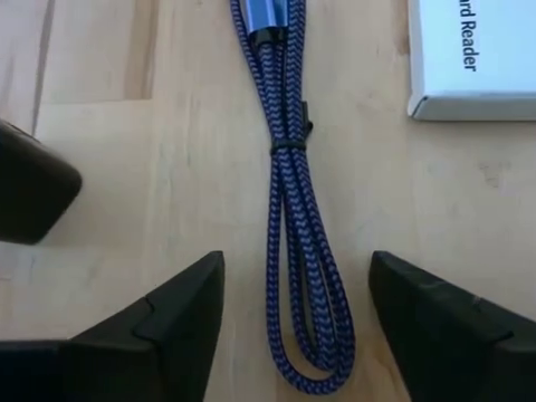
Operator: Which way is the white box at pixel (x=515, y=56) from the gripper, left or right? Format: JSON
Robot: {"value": "right"}
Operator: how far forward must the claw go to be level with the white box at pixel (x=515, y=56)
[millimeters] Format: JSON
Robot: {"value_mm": 14}
